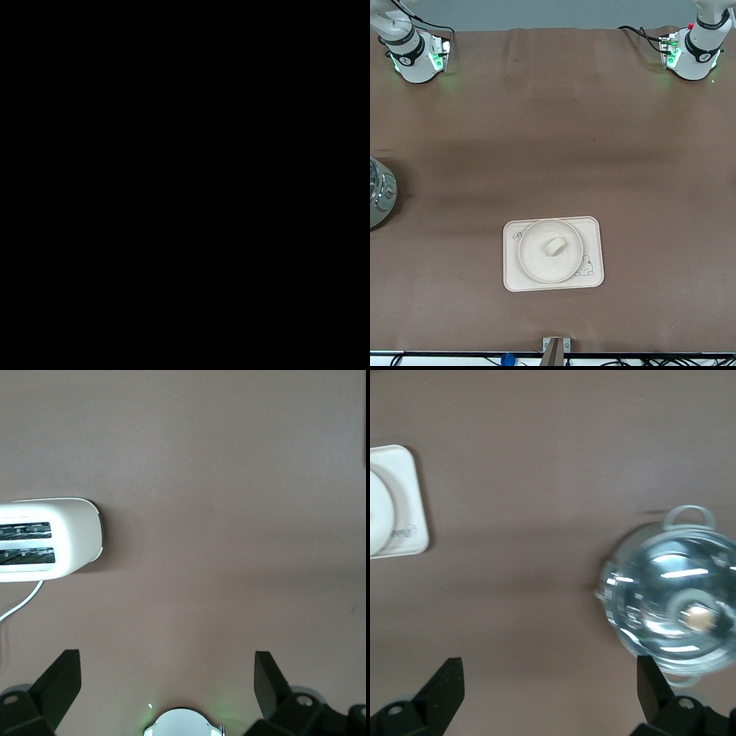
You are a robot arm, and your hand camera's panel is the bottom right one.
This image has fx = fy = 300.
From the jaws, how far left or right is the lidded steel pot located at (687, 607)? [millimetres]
Right 183mm.
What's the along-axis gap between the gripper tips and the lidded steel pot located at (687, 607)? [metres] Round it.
0.26m.
